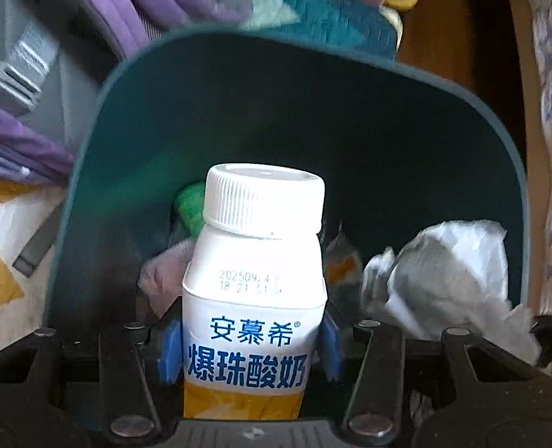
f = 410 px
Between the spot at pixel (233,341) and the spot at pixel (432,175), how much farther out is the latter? 14.0 cm
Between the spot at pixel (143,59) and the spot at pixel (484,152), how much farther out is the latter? 3.9 cm
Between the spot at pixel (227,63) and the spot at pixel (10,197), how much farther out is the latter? 20.0 cm
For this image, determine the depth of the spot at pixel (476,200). 22.3 cm
